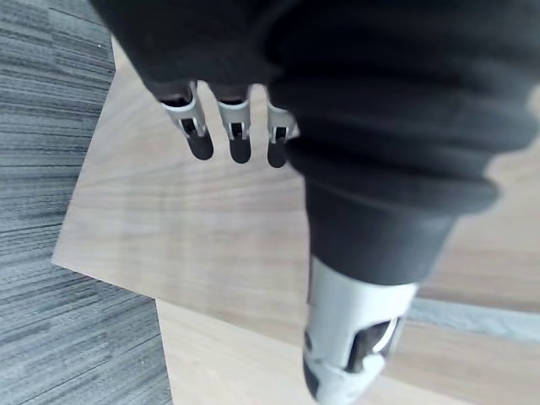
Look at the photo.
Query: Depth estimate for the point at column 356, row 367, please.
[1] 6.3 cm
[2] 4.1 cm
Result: 1
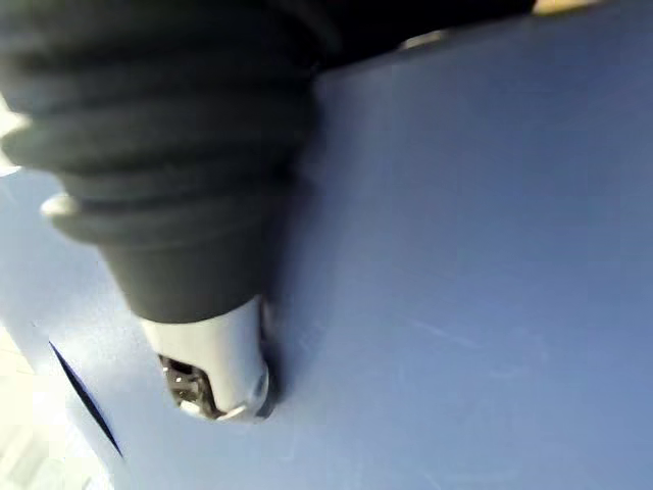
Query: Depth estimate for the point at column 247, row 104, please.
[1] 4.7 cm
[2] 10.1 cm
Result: 2
